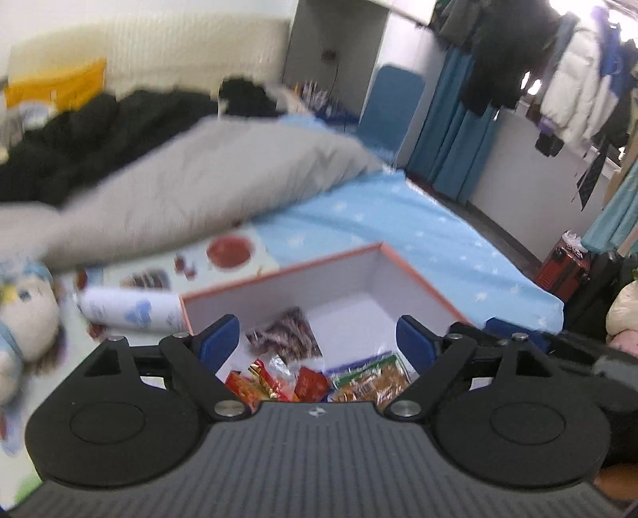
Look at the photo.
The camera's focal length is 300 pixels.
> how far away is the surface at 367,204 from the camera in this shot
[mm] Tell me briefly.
The depth of the surface at 367,204 is 818mm.
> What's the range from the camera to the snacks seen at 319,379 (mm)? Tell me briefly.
Measured from the camera, the snacks seen at 319,379 is 351mm away.
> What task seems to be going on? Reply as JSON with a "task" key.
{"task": "handling small packets in an open box"}
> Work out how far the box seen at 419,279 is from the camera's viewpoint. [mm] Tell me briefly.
The camera sees the box seen at 419,279 at a depth of 445mm.
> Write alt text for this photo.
A black gripper reaches toward an open box of small packets in a bedroom.
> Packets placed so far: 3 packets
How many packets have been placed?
3 packets have been placed so far.
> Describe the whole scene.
A black gripper with blue tips is in front of an open white box holding several colourful packets. Behind it is a bed with a grey cover, a light blue star-patterned sheet and a yellow pillow. Clothes hang at the upper right, and a plush toy sits at the left edge.
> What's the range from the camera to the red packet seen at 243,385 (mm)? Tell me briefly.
Measured from the camera, the red packet seen at 243,385 is 324mm away.
